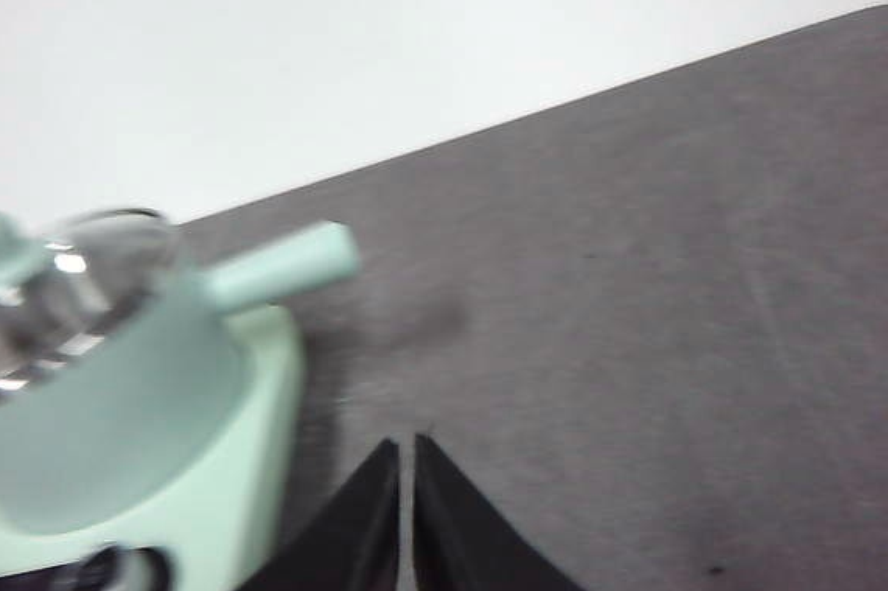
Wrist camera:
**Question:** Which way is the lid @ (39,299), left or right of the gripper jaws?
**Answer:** Left

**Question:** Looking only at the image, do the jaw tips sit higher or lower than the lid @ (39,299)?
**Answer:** Lower

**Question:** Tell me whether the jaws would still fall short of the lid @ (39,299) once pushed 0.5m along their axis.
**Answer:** No

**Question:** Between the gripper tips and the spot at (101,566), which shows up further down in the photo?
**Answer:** The spot at (101,566)

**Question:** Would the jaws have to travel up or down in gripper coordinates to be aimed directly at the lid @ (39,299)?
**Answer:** Down

